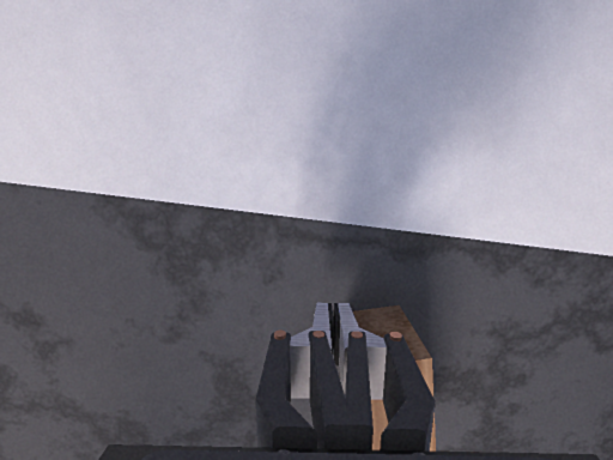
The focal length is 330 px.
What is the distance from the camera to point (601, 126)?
17.0 centimetres

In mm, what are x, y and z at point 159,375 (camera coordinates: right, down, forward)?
(-91, 91, 203)

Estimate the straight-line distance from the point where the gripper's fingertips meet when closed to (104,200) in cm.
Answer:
13.6

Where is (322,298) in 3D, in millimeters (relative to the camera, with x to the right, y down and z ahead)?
(10, 41, 191)

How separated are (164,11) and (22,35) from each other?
6.8cm

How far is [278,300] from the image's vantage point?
0.626 feet

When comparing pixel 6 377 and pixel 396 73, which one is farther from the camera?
pixel 6 377

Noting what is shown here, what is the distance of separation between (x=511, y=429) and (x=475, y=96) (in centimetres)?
21.7

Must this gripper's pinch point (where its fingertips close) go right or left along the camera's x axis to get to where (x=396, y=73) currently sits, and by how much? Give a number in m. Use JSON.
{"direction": "right", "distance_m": 0.032}

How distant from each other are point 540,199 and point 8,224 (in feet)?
0.950

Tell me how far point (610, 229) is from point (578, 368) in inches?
3.63

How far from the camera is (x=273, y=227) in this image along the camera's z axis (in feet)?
0.588

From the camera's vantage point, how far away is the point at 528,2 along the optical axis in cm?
15.4

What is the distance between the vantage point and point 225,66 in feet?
0.518

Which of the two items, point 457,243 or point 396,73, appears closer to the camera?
point 396,73

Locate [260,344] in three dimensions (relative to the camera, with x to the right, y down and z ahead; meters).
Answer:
(-0.028, 0.070, 0.198)

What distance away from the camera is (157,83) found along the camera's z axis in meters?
0.159

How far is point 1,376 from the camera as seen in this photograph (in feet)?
0.656

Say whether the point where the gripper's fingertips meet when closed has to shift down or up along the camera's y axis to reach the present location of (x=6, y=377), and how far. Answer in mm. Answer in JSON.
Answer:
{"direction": "down", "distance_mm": 44}

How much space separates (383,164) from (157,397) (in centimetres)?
19.8

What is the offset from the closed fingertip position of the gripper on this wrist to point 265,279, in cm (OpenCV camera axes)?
(-3.7, -1.9, 2.6)

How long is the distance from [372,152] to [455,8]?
0.075 metres

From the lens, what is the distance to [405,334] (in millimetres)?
165

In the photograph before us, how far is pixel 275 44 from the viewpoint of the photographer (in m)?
0.156
